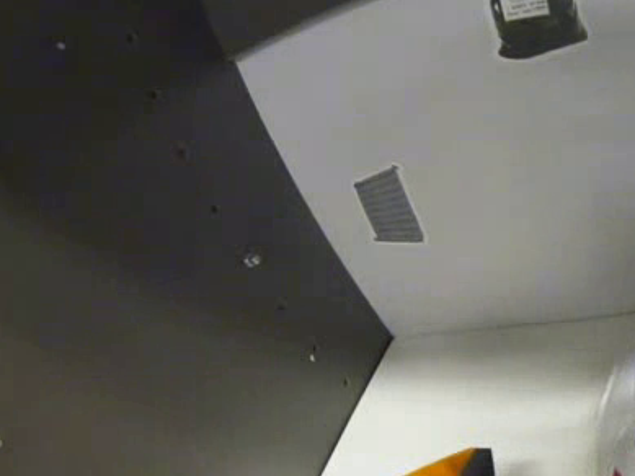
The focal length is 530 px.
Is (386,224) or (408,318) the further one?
(408,318)

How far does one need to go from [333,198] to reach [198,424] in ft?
0.458

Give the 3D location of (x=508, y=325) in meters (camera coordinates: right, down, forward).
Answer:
(0.101, 0.055, 0.266)

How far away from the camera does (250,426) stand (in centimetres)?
22.1

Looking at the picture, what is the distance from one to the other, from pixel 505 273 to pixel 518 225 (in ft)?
0.109

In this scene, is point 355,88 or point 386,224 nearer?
point 355,88

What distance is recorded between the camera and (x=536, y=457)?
0.197 metres

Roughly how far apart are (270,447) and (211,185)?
0.131 metres

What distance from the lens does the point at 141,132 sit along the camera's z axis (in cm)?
20.9

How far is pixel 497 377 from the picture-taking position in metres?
0.253

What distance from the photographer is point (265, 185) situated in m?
0.260

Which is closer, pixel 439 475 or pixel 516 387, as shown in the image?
pixel 439 475

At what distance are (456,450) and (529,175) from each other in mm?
151

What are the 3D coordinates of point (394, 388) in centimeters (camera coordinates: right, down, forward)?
(3.7, 9.5, 28.2)

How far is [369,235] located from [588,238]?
0.364 feet

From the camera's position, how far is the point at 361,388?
0.927 feet

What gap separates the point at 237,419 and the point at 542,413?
5.51 inches

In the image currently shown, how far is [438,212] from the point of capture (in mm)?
240

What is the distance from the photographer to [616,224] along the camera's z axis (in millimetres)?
196

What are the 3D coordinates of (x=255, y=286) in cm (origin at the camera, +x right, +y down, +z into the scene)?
(-3.0, 2.5, 24.6)

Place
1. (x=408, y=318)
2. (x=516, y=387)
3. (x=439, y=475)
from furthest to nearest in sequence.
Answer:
1. (x=408, y=318)
2. (x=516, y=387)
3. (x=439, y=475)

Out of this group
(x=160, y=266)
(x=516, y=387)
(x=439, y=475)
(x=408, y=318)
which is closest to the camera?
(x=439, y=475)

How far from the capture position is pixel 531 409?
222 millimetres
